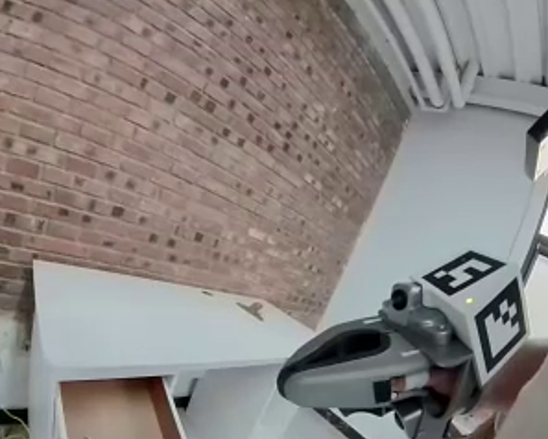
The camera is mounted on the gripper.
> From where this photo was taken, how far away is the desk near <137, 320>, in centimetres? Tell me briefly. If something is missing from the image, reply "not visible".
70.6 centimeters.
> Locate the drawer with one point. If something is missing from the image, reply "not visible".
<119, 423>
> Which of the point at <224, 391> and the point at <347, 299> is at the front, depth-wise? Tell me briefly.
The point at <224, 391> is nearer the lens.
